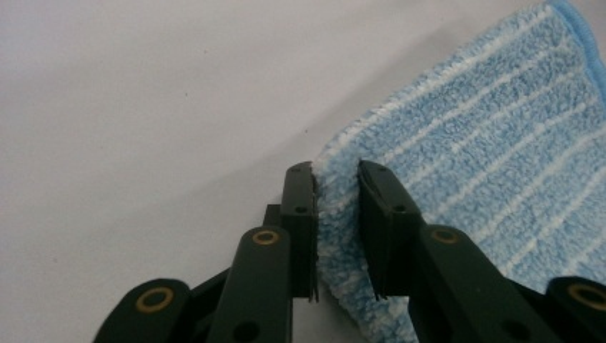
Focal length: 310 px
Prompt: Which has more distance from the camera: the point at [579, 176] or the point at [308, 250]?
Response: The point at [579, 176]

Prompt: Which has more distance from the camera: the cloth seen at [458, 143] or the point at [230, 102]?
Response: The point at [230, 102]

Prompt: Which has more distance from the camera: the point at [65, 316] or the point at [520, 102]?
Response: The point at [520, 102]

